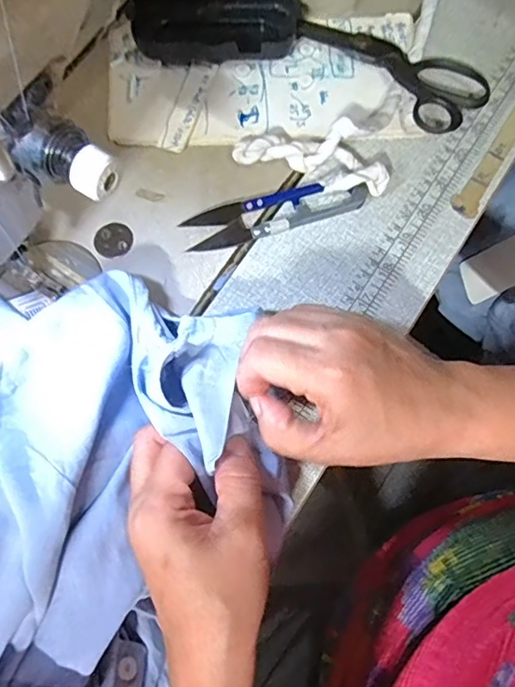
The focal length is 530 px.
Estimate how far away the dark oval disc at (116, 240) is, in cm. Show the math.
Edges: (93, 240), (133, 240)
True span ≈ 2.6 cm
Apparent span = 133 − 93 = 40 px
Depth = focal length × true span ÷ apparent span = 530 × 2.6 ÷ 40 = 34.5 cm
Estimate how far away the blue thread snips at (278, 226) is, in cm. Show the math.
Edges: (188, 249), (365, 201)
True span ≈ 11.8 cm
Apparent span = √((365 − 188)² + (249 − 201)²) = 183 px
Depth = focal length × true span ÷ apparent span = 530 × 11.8 ÷ 183 = 34.2 cm
